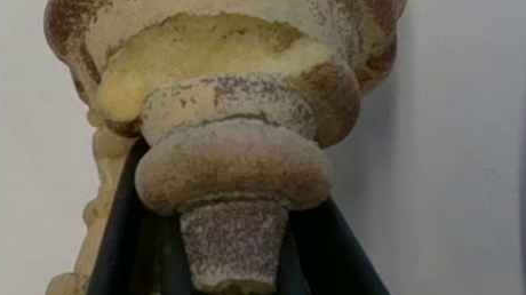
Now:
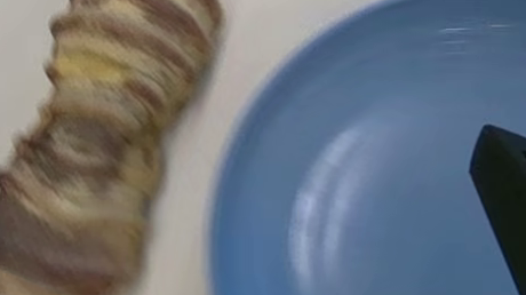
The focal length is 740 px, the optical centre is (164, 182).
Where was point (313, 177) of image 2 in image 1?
out of view
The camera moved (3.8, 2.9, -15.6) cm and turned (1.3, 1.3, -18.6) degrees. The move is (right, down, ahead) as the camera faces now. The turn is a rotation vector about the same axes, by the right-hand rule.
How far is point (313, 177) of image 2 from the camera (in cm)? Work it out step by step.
Match in image 1: out of view, so can't triangulate
Estimated depth ~ 30.1 cm
